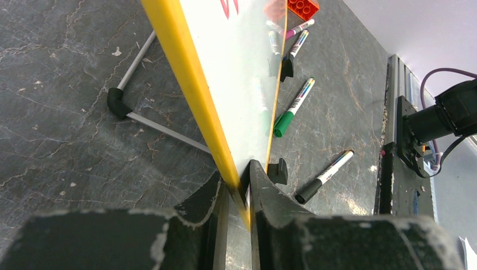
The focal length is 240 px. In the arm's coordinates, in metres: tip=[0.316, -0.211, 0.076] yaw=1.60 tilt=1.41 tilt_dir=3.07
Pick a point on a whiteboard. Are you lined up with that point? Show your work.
Whiteboard: at (232, 25)
Spot straight below the gripper: (239, 166)
Gap right in the picture ~ -0.041 m
Gap up in the picture ~ 0.024 m
Picture right, in the arm's axes = (cos(yaw), sin(yaw)) = (cos(1.60), sin(1.60)) = (-0.029, 1.000)
Picture up, in the arm's axes = (-sin(yaw), cos(yaw)) = (-1.000, -0.029)
Move = gap right * picture right + gap up * picture up = -0.041 * (-0.029, 1.000) + 0.024 * (-1.000, -0.029) = (-0.023, -0.042) m
New position = tip + move = (0.316, -0.211) + (-0.023, -0.042) = (0.293, -0.253) m
Length of the move = sqrt((-0.023)**2 + (-0.042)**2) = 0.048 m
Lined up (within 0.02 m)? 0.048 >= 0.02, so no
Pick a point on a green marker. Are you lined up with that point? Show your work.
Green marker: at (285, 118)
Spot straight below the gripper: (239, 166)
Gap right in the picture ~ 0.098 m
Gap up in the picture ~ 0.101 m
Picture right, in the arm's axes = (cos(yaw), sin(yaw)) = (cos(1.60), sin(1.60)) = (-0.029, 1.000)
Picture up, in the arm's axes = (-sin(yaw), cos(yaw)) = (-1.000, -0.029)
Move = gap right * picture right + gap up * picture up = 0.098 * (-0.029, 1.000) + 0.101 * (-1.000, -0.029) = (-0.104, 0.095) m
New position = tip + move = (0.316, -0.211) + (-0.104, 0.095) = (0.212, -0.116) m
Length of the move = sqrt((-0.104)**2 + 0.095**2) = 0.141 m
Lined up (within 0.02 m)? 0.141 >= 0.02, so no
